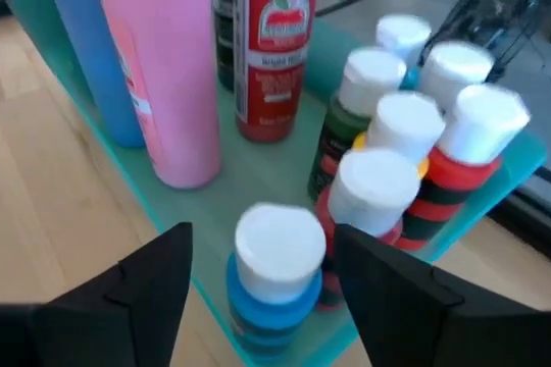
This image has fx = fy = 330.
Q: how to center the jaws on the small blue bottle at (x=273, y=291)? left or right, up or down, how much
No need to be exact.
A: 0cm to the right; 1cm down
